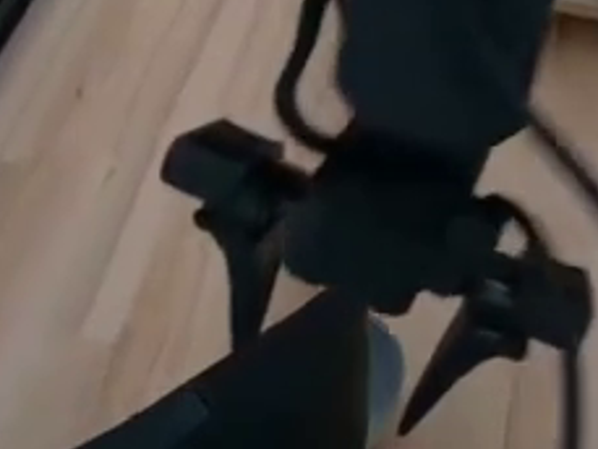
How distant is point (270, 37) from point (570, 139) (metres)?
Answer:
0.234 metres
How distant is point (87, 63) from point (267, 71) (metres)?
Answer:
0.125 metres
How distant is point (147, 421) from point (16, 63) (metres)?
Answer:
0.604 metres
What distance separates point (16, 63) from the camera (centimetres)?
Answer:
63.6 centimetres
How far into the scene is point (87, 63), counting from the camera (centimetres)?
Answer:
63.3 centimetres
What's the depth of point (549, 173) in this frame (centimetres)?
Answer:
56.7 centimetres
